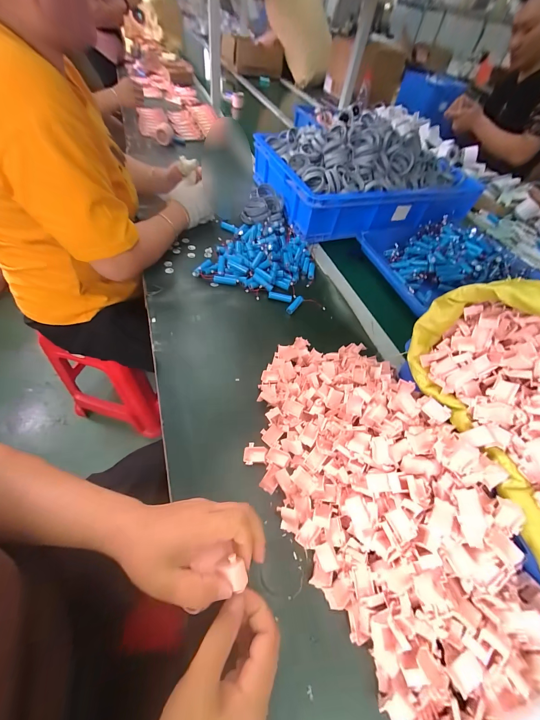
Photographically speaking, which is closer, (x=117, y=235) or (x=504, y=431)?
(x=504, y=431)

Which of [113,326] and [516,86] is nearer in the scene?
[113,326]

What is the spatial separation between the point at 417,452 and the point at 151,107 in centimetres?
161.3

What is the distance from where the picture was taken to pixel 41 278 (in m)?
0.57

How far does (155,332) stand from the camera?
49.0cm

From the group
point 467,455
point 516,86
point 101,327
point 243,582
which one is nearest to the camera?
point 243,582

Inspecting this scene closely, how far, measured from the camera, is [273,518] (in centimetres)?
33.8

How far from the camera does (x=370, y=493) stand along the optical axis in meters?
0.32

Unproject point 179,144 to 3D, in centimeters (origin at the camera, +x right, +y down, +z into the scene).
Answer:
(-34.8, -82.8, 103.4)

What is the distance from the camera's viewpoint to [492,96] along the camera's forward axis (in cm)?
131.6

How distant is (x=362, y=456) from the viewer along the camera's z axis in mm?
330

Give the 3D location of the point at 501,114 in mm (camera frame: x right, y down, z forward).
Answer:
(1091, -1158, 1269)

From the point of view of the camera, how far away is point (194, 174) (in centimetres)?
67.2

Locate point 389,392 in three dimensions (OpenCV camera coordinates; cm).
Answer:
(17.1, 4.7, 38.7)

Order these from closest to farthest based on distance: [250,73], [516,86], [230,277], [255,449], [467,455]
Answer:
[467,455] → [255,449] → [230,277] → [516,86] → [250,73]

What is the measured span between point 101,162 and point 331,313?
50.6cm

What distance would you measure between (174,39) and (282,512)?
2.95 metres

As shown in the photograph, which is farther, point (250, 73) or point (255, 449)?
point (250, 73)

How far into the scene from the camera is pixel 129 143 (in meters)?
0.98

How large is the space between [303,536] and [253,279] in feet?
1.53

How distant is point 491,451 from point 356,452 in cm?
15.0

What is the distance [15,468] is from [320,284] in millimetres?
596

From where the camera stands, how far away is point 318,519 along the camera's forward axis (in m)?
0.33
